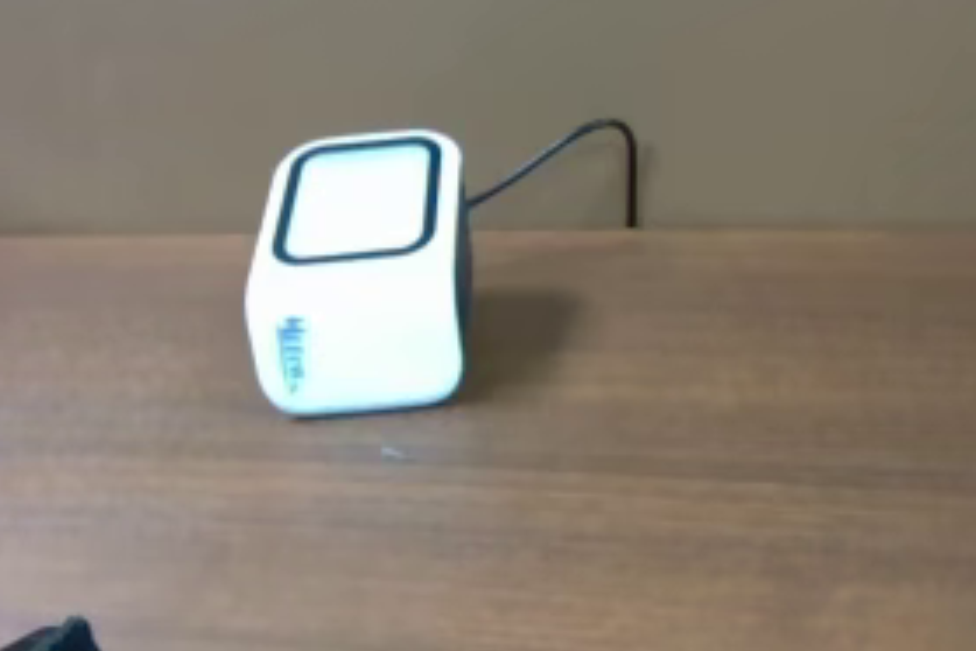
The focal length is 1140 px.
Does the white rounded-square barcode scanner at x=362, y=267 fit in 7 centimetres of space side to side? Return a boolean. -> false
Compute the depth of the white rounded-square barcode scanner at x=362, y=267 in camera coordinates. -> 48.3 centimetres
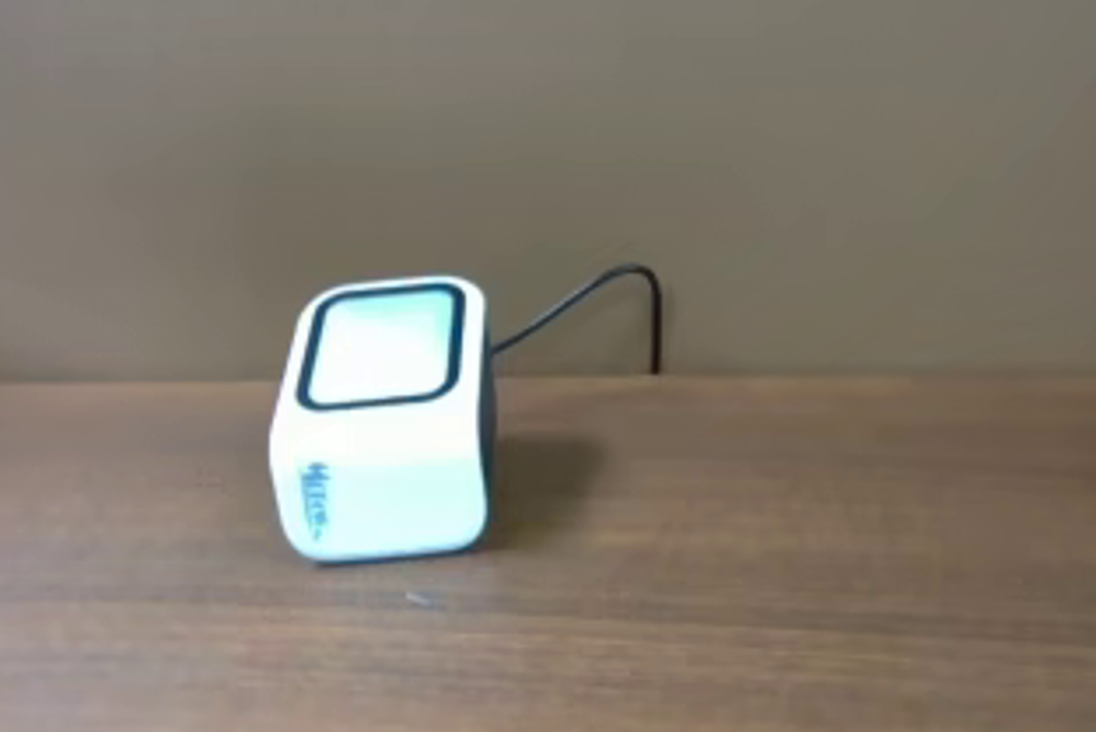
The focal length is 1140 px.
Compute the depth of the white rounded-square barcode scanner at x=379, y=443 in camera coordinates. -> 47.6 centimetres
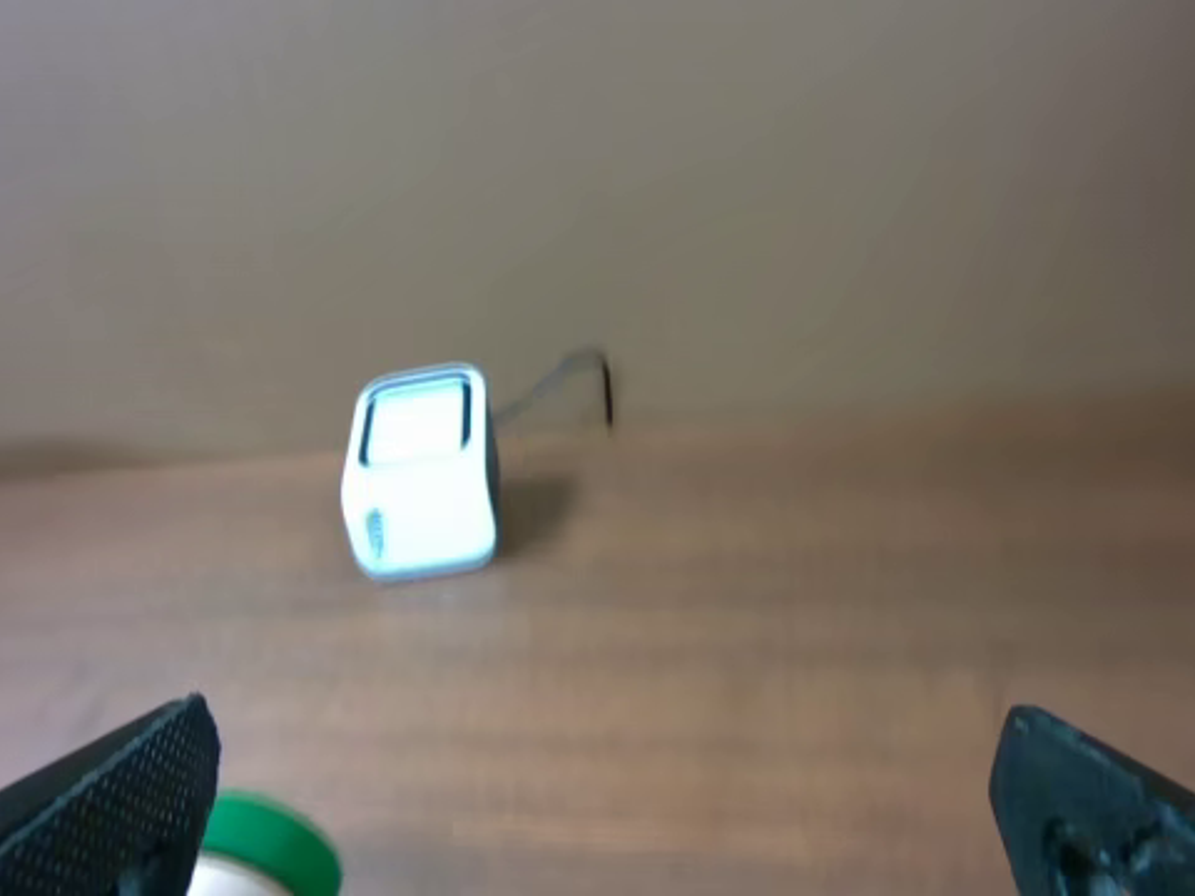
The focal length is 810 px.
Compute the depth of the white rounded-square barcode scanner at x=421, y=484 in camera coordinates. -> 48.2 centimetres
